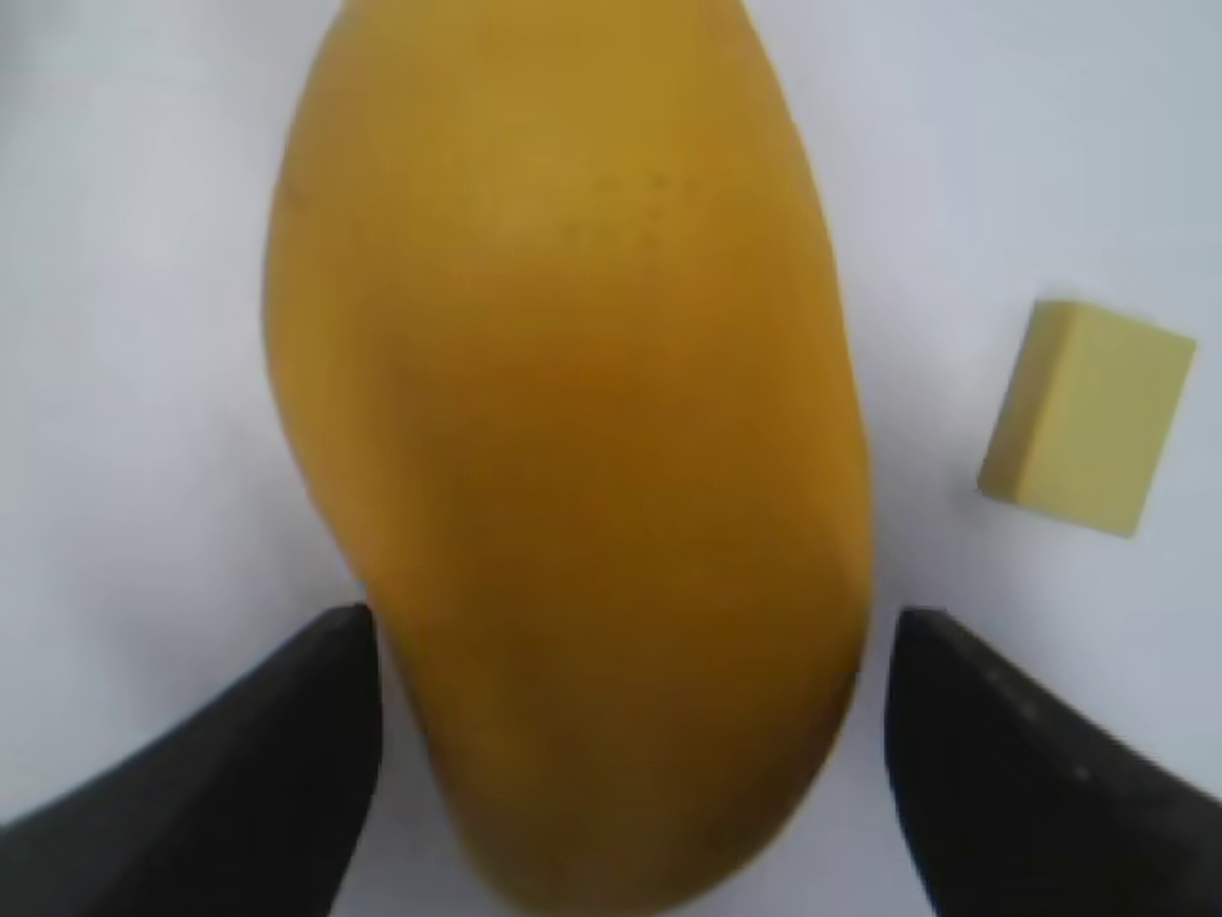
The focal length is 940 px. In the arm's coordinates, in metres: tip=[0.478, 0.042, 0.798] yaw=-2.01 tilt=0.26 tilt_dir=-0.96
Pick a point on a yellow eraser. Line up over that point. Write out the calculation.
Yellow eraser: at (1096, 383)
Spot straight below the gripper: (605, 607)
Gap right in the image ≈ 0.072 m
Gap up in the image ≈ 0.036 m
Image right, in the arm's axes = (cos(yaw), sin(yaw)) = (cos(-2.01), sin(-2.01)) = (-0.425, -0.905)
Image up, in the arm's axes = (-sin(yaw), cos(yaw)) = (0.905, -0.425)
Move = gap right × image right + gap up × image up = 0.072 × (-0.425, -0.905) + 0.036 × (0.905, -0.425) = (0.002, -0.080) m
Goal = tip + move = (0.478, 0.042) + (0.002, -0.080) = (0.480, -0.038) m
Distance to move = √(0.002² + (-0.080)²) = 0.080 m
Lined up before the move (within 0.02 m)? 0.080 ≥ 0.02, so no
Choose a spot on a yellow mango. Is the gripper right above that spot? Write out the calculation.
Yellow mango: at (558, 352)
Spot straight below the gripper: (605, 607)
Gap right in the image ≈ -0.011 m
Gap up in the image ≈ 0.043 m
Image right, in the arm's axes = (cos(yaw), sin(yaw)) = (cos(-2.01), sin(-2.01)) = (-0.425, -0.905)
Image up, in the arm's axes = (-sin(yaw), cos(yaw)) = (0.905, -0.425)
Move = gap right × image right + gap up × image up = -0.011 × (-0.425, -0.905) + 0.043 × (0.905, -0.425) = (0.044, -0.008) m
Goal = tip + move = (0.478, 0.042) + (0.044, -0.008) = (0.522, 0.034) m
Distance to move = √(0.044² + (-0.008)²) = 0.045 m
Lined up (within 0.02 m)? 0.045 ≥ 0.02, so no
